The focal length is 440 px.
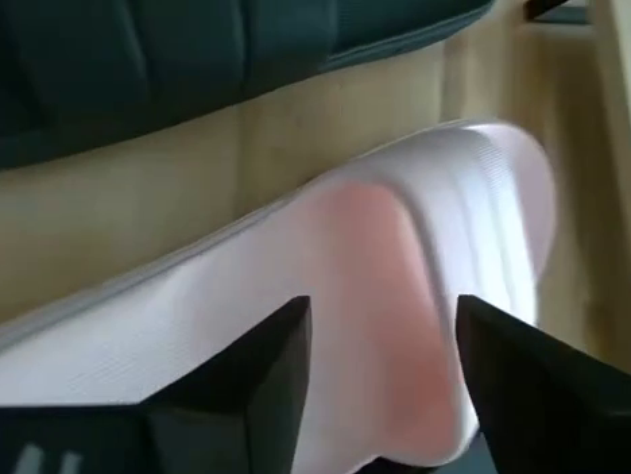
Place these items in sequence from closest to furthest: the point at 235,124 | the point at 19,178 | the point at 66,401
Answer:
the point at 66,401, the point at 19,178, the point at 235,124

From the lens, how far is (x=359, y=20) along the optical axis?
0.147 m

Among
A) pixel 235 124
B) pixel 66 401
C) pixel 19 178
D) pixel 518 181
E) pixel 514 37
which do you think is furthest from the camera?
pixel 514 37

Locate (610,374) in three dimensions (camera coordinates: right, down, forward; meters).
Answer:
(0.045, 0.021, 0.064)

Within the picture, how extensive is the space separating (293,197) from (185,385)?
0.078 m

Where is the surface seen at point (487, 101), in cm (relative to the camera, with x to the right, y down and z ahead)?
(9.1, -7.1, 22.6)

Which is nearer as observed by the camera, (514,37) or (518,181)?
(518,181)

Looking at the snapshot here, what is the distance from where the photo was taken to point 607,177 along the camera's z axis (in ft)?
0.930

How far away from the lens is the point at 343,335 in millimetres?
138

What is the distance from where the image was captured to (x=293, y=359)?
8.2 cm

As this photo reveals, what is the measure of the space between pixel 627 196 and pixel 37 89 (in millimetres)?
263

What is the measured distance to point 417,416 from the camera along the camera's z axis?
13.2 cm

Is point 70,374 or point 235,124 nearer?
point 70,374

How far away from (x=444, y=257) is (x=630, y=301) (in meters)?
0.259

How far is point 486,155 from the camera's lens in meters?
0.146

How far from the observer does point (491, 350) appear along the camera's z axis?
0.272 ft

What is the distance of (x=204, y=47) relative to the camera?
0.099 meters

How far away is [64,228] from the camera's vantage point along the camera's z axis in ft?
0.424

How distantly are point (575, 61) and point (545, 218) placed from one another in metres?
0.145

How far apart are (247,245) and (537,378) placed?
0.085 meters

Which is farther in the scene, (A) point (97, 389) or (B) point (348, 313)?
(B) point (348, 313)

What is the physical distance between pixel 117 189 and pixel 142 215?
0.033 ft

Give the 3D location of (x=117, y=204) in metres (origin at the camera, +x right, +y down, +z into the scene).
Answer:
(-0.059, -0.010, 0.137)
